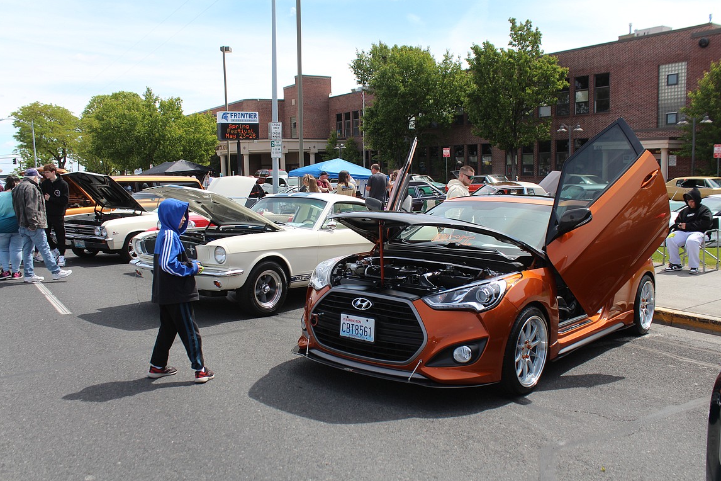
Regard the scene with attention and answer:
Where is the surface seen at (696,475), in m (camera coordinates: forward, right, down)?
(3.34, 1.96, 1.36)

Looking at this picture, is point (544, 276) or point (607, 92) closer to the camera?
point (544, 276)

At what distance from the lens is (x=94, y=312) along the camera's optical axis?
7512 millimetres

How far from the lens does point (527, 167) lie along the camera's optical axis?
4202 centimetres

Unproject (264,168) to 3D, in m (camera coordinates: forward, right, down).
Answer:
(73.12, -12.15, -9.12)

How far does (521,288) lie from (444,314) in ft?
2.31

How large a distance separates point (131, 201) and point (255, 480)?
11.0 metres

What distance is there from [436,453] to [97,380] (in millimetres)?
3027

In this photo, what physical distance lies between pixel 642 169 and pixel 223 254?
462cm

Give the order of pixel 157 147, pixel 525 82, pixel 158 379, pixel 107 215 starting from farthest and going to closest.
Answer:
pixel 157 147, pixel 525 82, pixel 107 215, pixel 158 379

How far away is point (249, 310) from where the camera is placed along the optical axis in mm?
7262

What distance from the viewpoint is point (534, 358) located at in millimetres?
4712

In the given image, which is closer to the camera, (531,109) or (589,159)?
(589,159)

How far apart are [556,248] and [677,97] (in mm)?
35428

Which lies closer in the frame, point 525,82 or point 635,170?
point 635,170

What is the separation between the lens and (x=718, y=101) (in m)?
29.7

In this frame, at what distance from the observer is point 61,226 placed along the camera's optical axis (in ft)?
37.3

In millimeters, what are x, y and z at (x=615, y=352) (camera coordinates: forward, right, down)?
(5858, 2595, 1142)

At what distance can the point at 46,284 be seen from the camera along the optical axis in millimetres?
9744

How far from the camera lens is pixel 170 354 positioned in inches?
225

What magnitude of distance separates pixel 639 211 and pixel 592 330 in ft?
3.88

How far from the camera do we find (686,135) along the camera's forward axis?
31.9 metres

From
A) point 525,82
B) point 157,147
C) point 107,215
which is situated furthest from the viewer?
point 157,147
